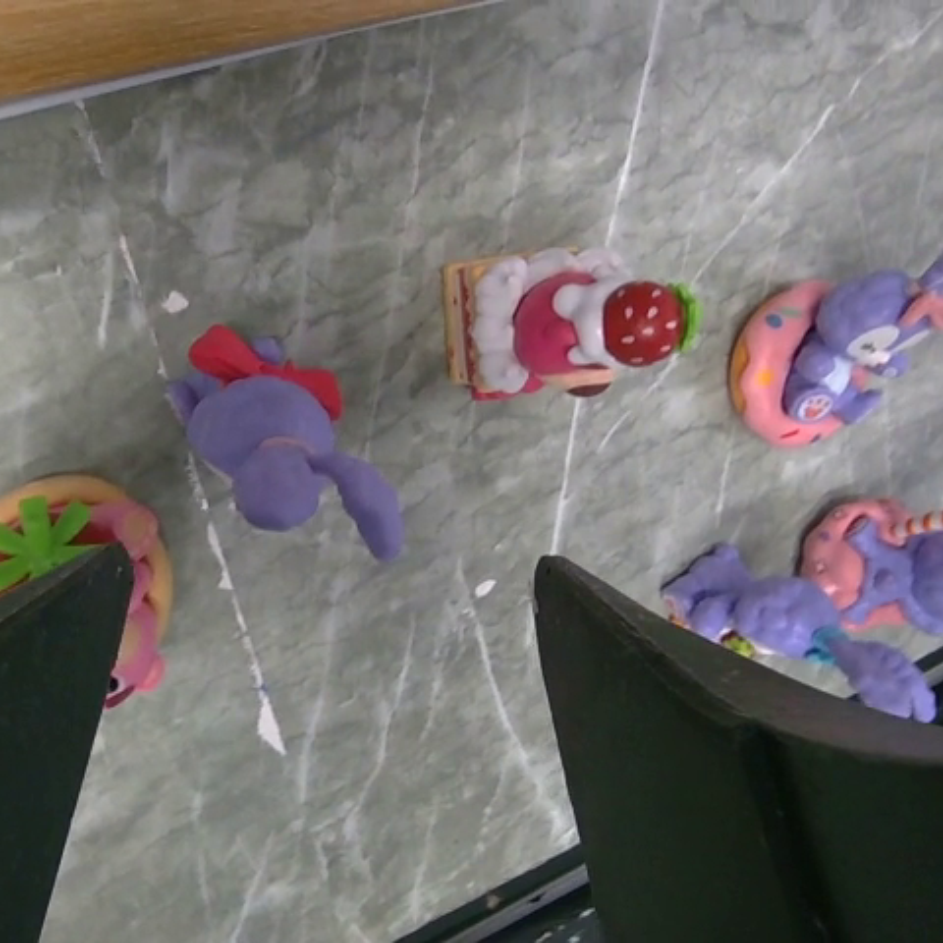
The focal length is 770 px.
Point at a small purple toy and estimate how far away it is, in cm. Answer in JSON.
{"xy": [254, 411], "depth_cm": 17.8}
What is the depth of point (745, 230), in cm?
27.6
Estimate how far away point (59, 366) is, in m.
0.205
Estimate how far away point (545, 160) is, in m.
0.240
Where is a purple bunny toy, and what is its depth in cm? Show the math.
Position in the image: (883, 313)
Edge pixels: (847, 283), (911, 345)
Span in pixels = √((911 − 847)² + (345 − 283)²) = 89 px
Real span ≈ 3.0 cm
Distance = focal length × real span / span in pixels = 770 × 3.0 / 89 = 26.0 cm
